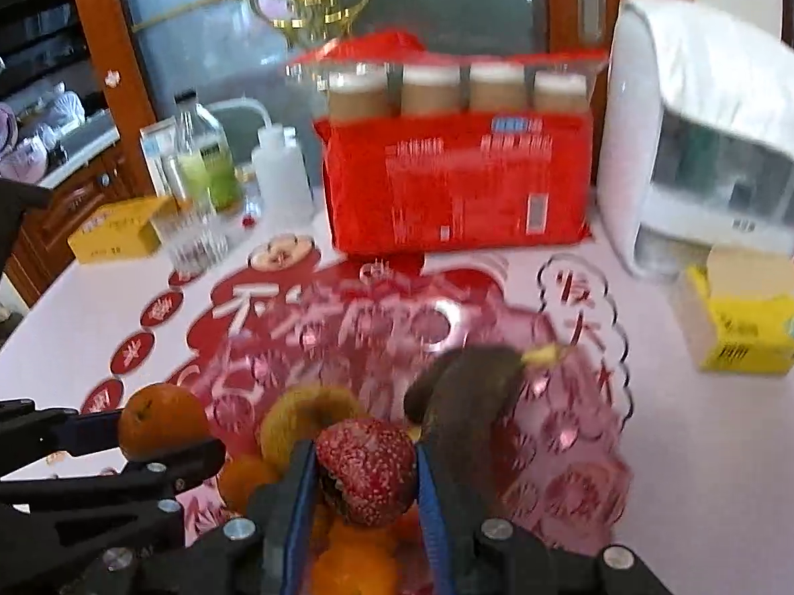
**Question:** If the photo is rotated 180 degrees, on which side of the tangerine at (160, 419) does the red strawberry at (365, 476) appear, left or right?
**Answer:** left

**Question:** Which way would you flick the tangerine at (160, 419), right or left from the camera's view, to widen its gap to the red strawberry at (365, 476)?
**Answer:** left

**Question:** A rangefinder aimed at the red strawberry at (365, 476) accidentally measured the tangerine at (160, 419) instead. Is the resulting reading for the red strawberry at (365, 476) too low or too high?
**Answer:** too high

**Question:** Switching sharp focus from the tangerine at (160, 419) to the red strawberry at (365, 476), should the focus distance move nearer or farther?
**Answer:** nearer

